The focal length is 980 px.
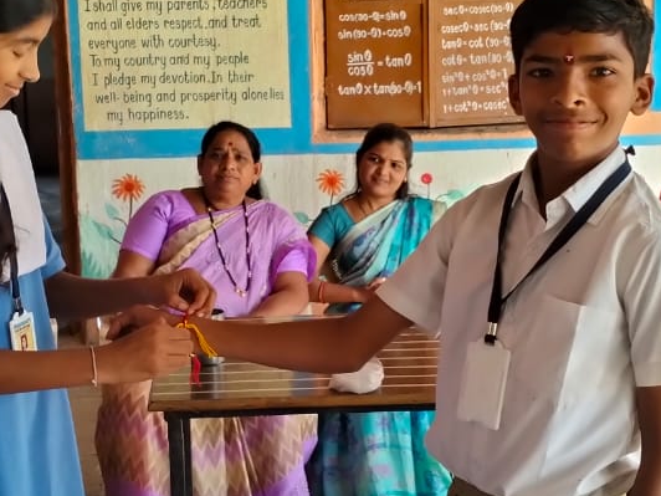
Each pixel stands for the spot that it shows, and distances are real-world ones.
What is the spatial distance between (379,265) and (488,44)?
1715 millimetres

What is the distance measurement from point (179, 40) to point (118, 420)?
216 cm

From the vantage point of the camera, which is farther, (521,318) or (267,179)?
(267,179)

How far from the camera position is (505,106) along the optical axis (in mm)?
4601

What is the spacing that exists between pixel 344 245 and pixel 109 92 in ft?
5.65

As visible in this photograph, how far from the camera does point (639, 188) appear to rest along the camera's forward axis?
1222 millimetres

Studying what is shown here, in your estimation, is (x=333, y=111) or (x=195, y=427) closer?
(x=195, y=427)

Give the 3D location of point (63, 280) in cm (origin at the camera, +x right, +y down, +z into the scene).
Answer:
(-48, 6, 174)

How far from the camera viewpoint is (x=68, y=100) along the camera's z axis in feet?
14.7

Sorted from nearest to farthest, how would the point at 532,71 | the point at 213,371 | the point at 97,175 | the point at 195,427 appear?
the point at 532,71 < the point at 213,371 < the point at 195,427 < the point at 97,175

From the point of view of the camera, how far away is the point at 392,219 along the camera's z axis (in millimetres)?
3298

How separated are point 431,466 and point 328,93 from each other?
2.07 m

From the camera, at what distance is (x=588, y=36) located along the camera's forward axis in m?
1.19

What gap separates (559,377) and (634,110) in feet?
1.16

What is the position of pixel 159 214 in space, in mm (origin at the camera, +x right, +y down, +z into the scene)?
(-547, -108, 3110)

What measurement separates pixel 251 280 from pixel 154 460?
63 cm

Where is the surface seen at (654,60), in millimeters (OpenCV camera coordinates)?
(1495, -870, 4577)

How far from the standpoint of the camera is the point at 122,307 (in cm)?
176

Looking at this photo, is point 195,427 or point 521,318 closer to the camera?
point 521,318

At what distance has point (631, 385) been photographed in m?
1.19

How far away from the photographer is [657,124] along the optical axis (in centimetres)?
465

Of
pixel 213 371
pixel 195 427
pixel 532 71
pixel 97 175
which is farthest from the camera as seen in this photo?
pixel 97 175

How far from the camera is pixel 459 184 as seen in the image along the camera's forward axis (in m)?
4.68
